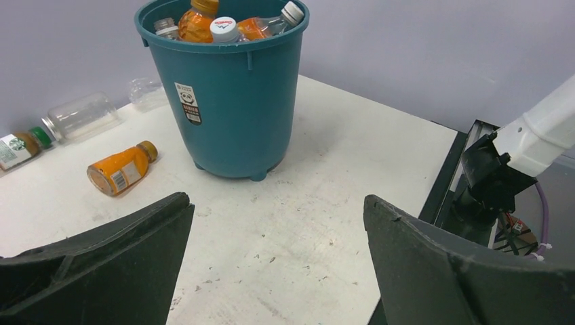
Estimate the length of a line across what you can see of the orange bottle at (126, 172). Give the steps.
Actual size ~ 6.1 cm
Edges: (118, 153), (132, 185)
Apparent size = sqrt((132 - 118)**2 + (185 - 153)**2) = 35 px
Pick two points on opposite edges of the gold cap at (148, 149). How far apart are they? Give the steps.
Actual size ~ 4.2 cm
Edges: (142, 141), (155, 159)
Apparent size = sqrt((155 - 142)**2 + (159 - 141)**2) = 22 px
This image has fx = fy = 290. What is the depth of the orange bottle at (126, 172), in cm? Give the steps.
Depth = focal length * actual size / apparent size = 290 * 6.1 / 35 = 50.5 cm
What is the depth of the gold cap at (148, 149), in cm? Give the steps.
Depth = focal length * actual size / apparent size = 290 * 4.2 / 22 = 55.4 cm
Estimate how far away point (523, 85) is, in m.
0.605
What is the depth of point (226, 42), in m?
0.345
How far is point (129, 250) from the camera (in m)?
0.091
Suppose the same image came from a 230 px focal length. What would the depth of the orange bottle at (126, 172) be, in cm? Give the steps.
Depth = focal length * actual size / apparent size = 230 * 6.1 / 35 = 40.1 cm
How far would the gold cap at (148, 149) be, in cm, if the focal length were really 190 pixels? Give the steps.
Depth = focal length * actual size / apparent size = 190 * 4.2 / 22 = 36.3 cm
